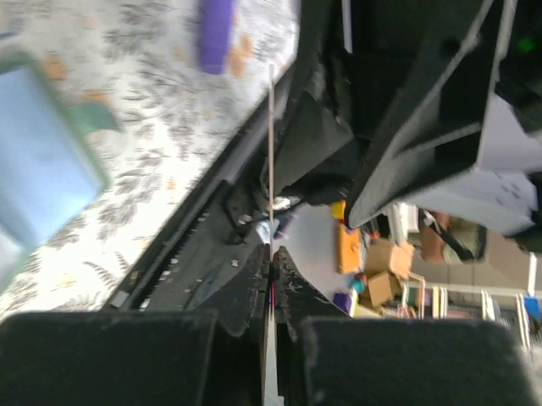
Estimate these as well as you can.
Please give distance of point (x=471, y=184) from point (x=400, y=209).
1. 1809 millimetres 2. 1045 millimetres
2.
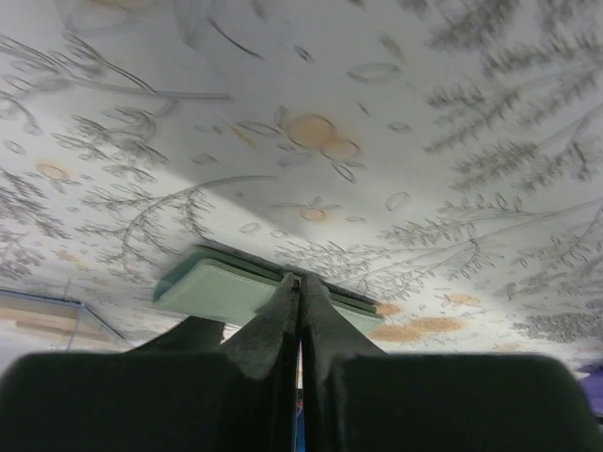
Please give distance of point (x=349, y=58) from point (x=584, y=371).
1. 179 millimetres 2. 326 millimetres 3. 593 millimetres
2.
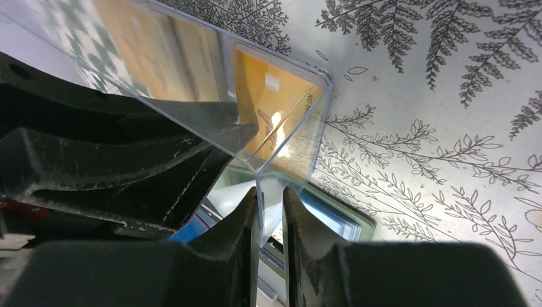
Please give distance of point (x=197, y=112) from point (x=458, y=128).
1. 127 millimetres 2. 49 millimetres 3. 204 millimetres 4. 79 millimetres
1.
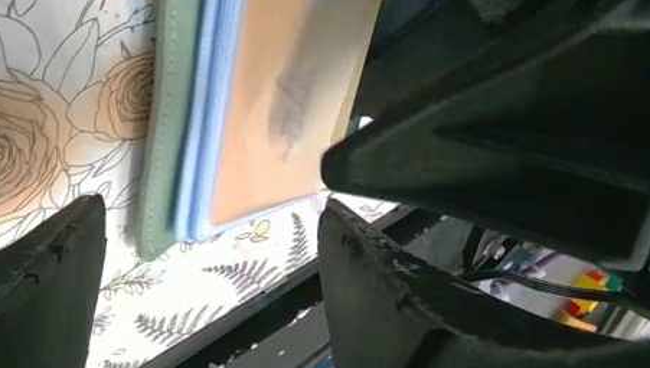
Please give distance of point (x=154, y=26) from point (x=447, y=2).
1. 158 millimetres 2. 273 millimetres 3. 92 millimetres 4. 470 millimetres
3.
